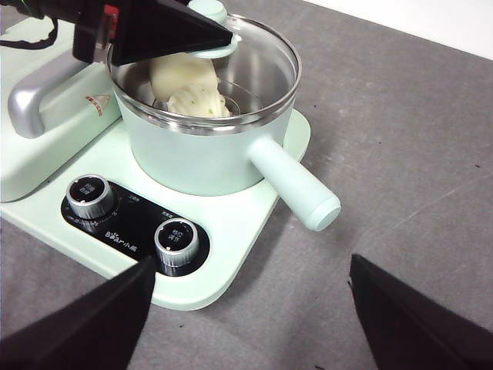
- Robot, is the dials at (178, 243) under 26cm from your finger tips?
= yep
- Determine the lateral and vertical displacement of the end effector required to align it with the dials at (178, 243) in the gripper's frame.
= 5.7cm left, then 6.6cm down
